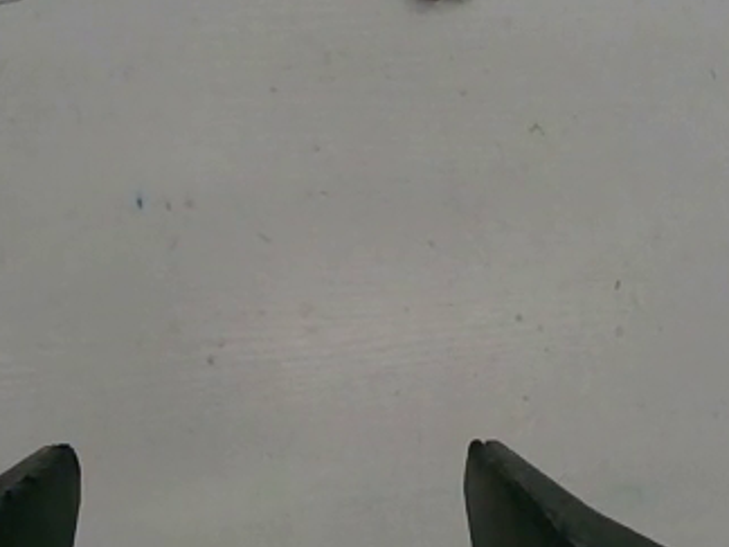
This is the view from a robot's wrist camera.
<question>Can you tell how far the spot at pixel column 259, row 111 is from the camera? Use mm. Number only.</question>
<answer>335</answer>
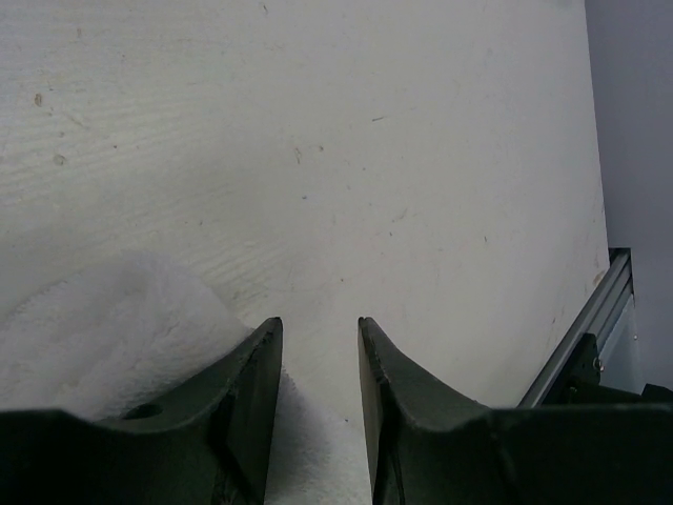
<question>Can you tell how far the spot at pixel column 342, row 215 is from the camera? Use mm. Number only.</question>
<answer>217</answer>
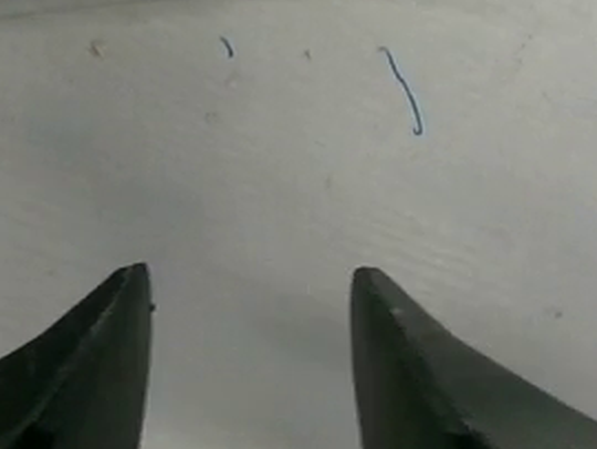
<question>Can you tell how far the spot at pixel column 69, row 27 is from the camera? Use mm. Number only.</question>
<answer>202</answer>
